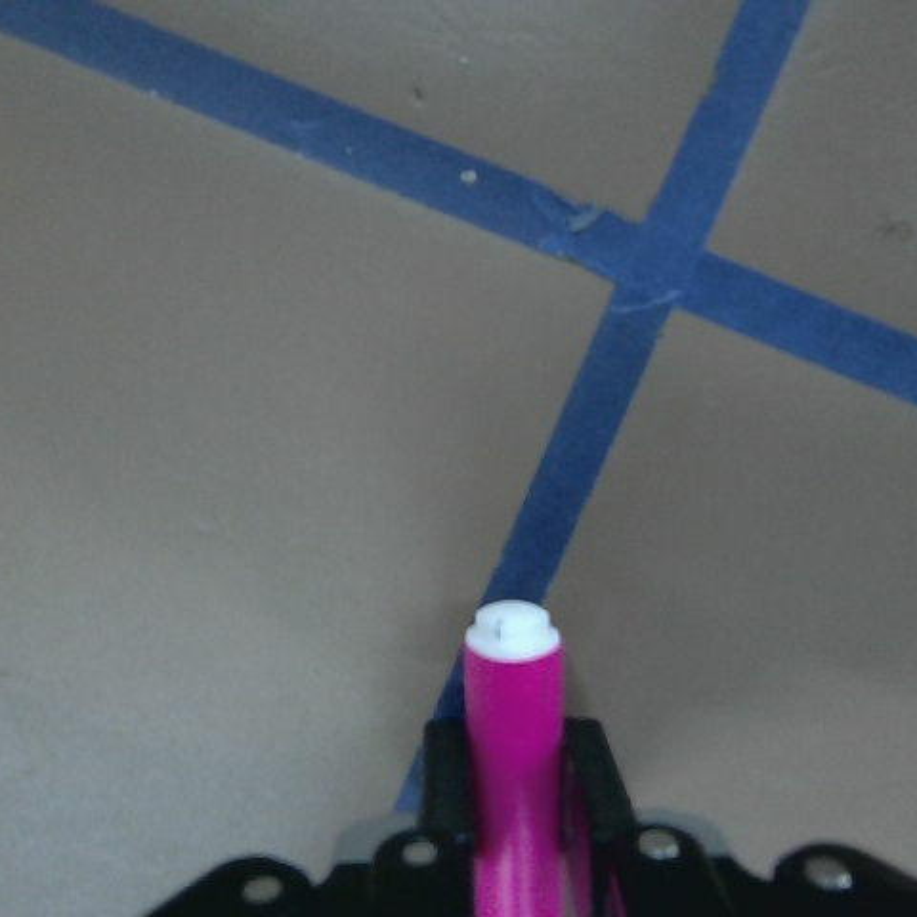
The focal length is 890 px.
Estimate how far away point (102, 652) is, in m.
0.159
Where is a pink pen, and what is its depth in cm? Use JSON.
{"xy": [512, 644], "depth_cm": 14.2}
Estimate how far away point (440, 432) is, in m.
0.150
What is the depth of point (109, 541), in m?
0.156
